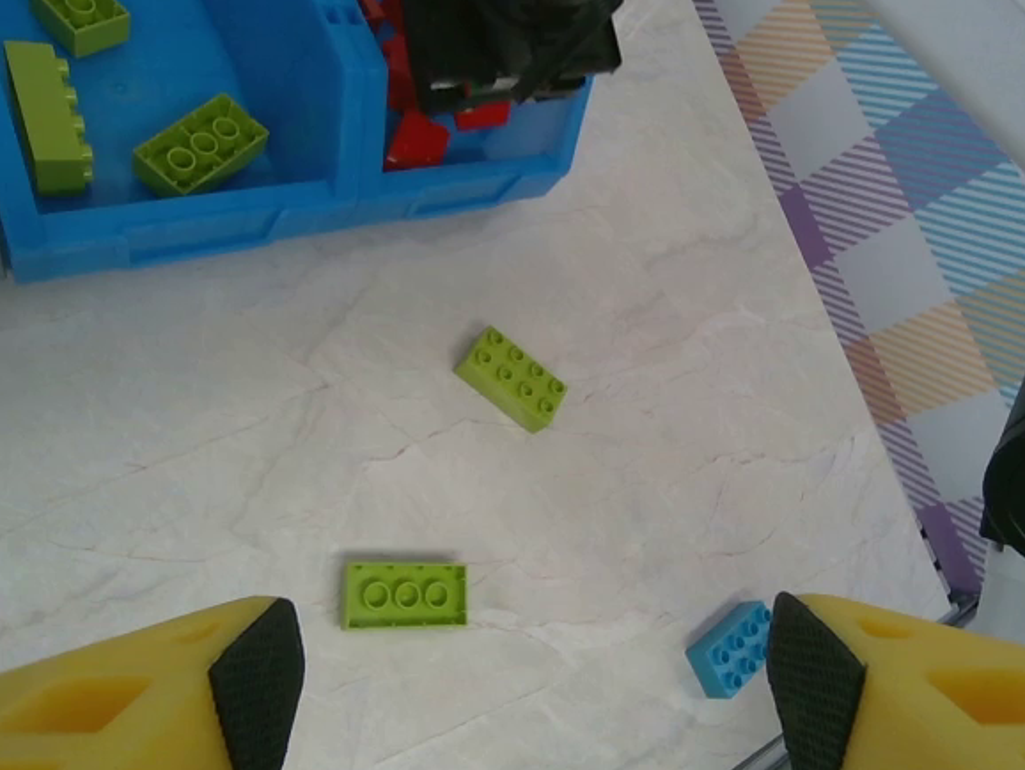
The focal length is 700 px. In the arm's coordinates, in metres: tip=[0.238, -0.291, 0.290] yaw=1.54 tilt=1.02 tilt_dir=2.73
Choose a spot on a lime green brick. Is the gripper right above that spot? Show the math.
Lime green brick: at (197, 153)
Going straight down, the gripper lands at: (203, 687)
Offset right in the picture ~ -0.056 m
Offset up in the picture ~ 0.248 m
Picture right, in the arm's axes = (cos(yaw), sin(yaw)) = (cos(1.54), sin(1.54)) = (0.031, 1.000)
Picture up, in the arm's axes = (-sin(yaw), cos(yaw)) = (-1.000, 0.031)
Move = offset right * picture right + offset up * picture up = -0.056 * (0.031, 1.000) + 0.248 * (-1.000, 0.031) = (-0.250, -0.048) m
New position = tip + move = (0.238, -0.291) + (-0.250, -0.048) = (-0.012, -0.339) m
Length of the move = sqrt((-0.250)**2 + (-0.048)**2) = 0.255 m
Lined up (within 0.02 m)? 0.255 >= 0.02, so no
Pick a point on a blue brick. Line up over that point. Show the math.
Blue brick: at (729, 652)
Going straight down, the gripper lands at: (203, 687)
Offset right in the picture ~ 0.290 m
Offset up in the picture ~ 0.023 m
Picture right, in the arm's axes = (cos(yaw), sin(yaw)) = (cos(1.54), sin(1.54)) = (0.031, 1.000)
Picture up, in the arm's axes = (-sin(yaw), cos(yaw)) = (-1.000, 0.031)
Move = offset right * picture right + offset up * picture up = 0.290 * (0.031, 1.000) + 0.023 * (-1.000, 0.031) = (-0.014, 0.291) m
New position = tip + move = (0.238, -0.291) + (-0.014, 0.291) = (0.224, 0.000) m
Length of the move = sqrt((-0.014)**2 + 0.291**2) = 0.291 m
Lined up already (within 0.02 m)? 0.291 >= 0.02, so no
